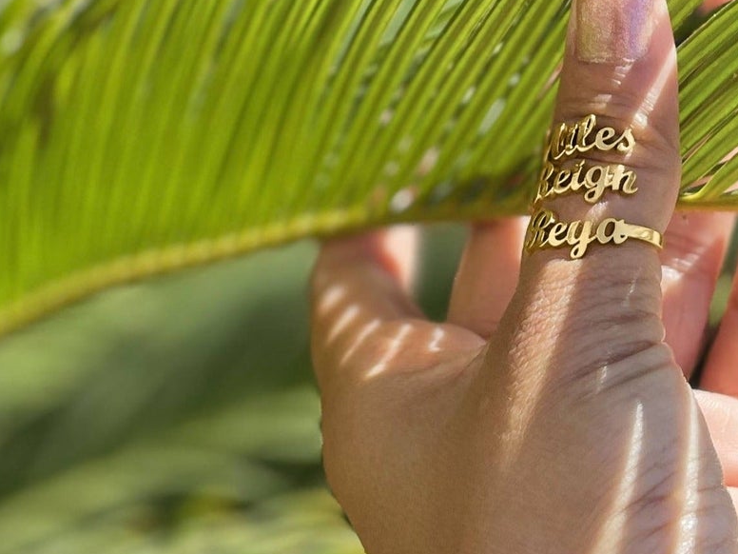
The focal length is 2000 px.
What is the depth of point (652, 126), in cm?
28.1
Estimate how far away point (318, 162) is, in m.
0.339
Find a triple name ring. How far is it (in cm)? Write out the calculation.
Location: (586, 182)
Opposite edges: (579, 256), (591, 115)
Apparent size = sqrt((591 - 579)^2 + (256 - 115)^2) = 142 px
Physical size ≈ 2.0 cm
Distance = focal length * physical size / apparent size = 2000 * 2.0 / 142 = 28.2 cm
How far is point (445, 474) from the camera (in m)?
0.301
